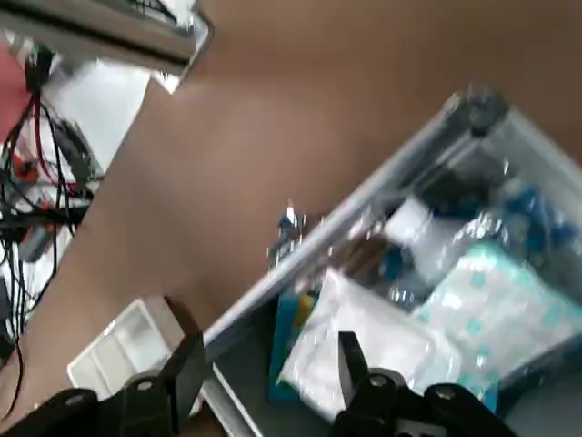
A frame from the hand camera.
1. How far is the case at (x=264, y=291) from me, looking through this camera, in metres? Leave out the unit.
0.213
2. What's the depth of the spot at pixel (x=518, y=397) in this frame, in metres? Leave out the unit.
0.224
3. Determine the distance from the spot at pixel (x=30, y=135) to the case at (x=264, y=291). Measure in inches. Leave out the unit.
21.2
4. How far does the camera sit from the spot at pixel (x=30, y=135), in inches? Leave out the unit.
21.3
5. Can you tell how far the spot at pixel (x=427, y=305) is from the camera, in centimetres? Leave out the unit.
21.5
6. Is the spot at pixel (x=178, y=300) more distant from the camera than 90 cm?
no
